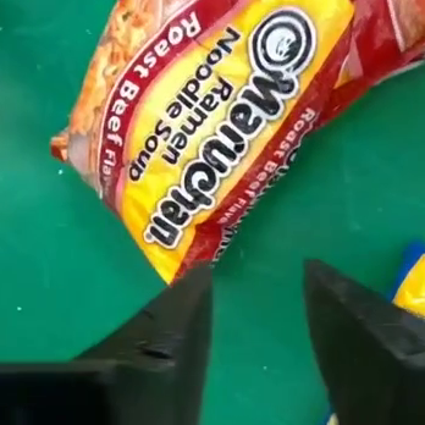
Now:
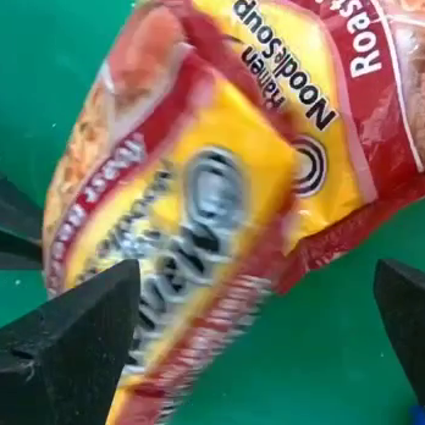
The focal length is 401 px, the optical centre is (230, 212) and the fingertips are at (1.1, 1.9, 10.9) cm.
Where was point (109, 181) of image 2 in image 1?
[161, 57]
